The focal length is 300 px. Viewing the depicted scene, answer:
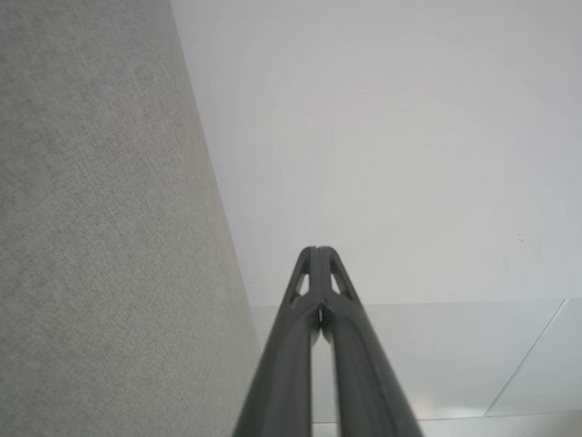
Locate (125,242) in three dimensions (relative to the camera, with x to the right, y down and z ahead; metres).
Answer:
(-0.117, 0.017, 0.220)

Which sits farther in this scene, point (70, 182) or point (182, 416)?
point (182, 416)

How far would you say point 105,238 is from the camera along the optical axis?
0.202 meters

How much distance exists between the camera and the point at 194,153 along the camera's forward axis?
1.146ft

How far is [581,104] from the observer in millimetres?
370

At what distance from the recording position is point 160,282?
262mm

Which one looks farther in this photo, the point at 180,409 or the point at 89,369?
the point at 180,409

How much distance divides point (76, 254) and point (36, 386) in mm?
68

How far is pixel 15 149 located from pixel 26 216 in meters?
0.032

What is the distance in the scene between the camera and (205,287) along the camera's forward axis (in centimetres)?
36.3

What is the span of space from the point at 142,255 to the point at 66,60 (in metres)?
0.137

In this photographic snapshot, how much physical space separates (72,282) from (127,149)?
100 mm

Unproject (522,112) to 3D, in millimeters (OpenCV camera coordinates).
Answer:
(331, -152, 386)

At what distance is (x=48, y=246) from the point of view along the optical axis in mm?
163

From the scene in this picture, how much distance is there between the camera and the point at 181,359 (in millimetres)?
295

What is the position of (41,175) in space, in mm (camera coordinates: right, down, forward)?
(-127, -22, 158)

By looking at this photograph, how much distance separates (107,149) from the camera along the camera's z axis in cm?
20.5

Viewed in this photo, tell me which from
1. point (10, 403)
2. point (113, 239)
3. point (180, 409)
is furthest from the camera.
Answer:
point (180, 409)

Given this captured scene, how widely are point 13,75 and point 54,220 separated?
0.072 meters

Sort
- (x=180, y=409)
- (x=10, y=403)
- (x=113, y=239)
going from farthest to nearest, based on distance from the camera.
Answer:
(x=180, y=409) > (x=113, y=239) > (x=10, y=403)

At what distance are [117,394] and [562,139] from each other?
0.610 meters

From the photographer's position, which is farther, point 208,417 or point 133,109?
point 208,417

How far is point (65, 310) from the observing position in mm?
172
